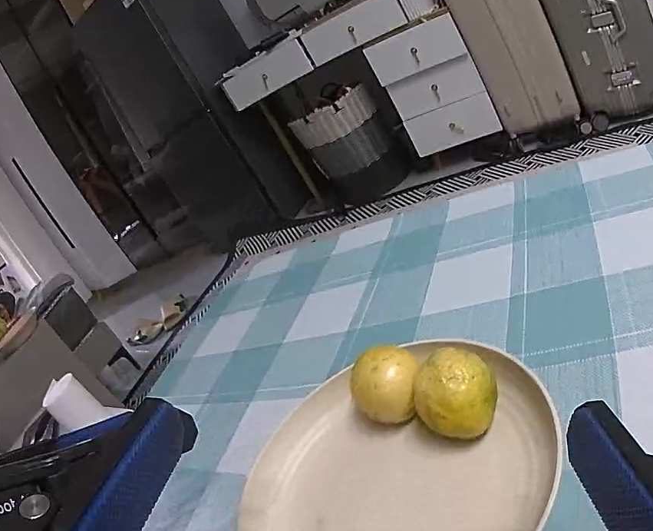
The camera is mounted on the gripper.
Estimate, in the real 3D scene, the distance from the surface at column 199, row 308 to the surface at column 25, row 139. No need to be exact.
1.8 metres
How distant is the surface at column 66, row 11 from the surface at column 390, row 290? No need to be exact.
2.4 metres
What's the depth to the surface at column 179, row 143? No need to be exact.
2.1 metres
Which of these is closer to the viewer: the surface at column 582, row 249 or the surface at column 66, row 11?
The surface at column 582, row 249
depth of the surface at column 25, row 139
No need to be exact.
2.5 metres
